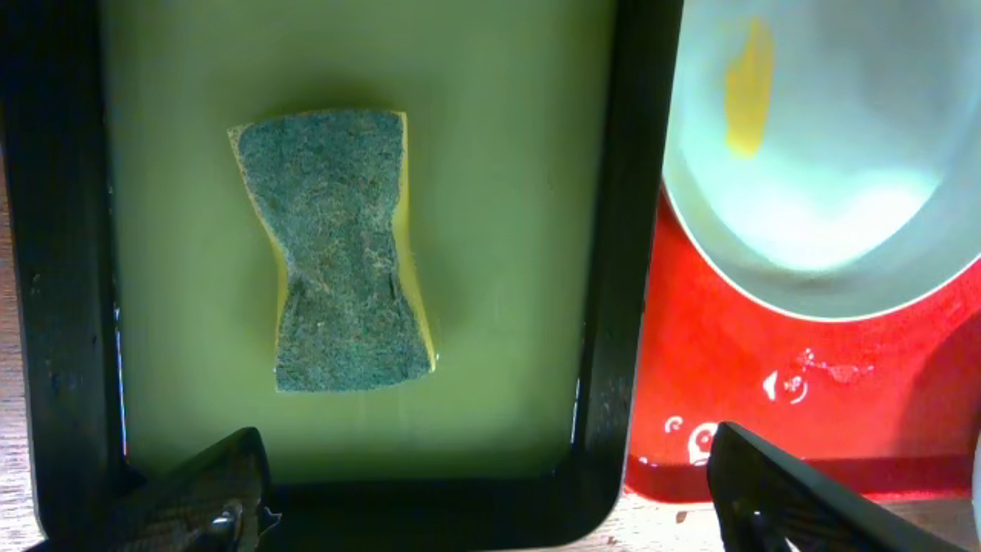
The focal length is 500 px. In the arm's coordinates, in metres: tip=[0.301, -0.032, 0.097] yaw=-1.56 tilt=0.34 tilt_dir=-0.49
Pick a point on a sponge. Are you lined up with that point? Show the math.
Sponge: at (341, 252)
Going straight down, the gripper lands at: (446, 320)
Error right in the image ≈ -0.036 m
Error up in the image ≈ 0.030 m
Image right, in the arm's axes = (cos(yaw), sin(yaw)) = (cos(-1.56), sin(-1.56)) = (0.011, -1.000)
Image up, in the arm's axes = (-sin(yaw), cos(yaw)) = (1.000, 0.011)
Move = error right * image right + error up * image up = -0.036 * (0.011, -1.000) + 0.030 * (1.000, 0.011) = (0.030, 0.036) m
New position = tip + move = (0.301, -0.032) + (0.030, 0.036) = (0.331, 0.004) m
Length of the move = sqrt(0.030^2 + 0.036^2) = 0.047 m
Lined up (within 0.02 m)? 0.047 >= 0.02, so no
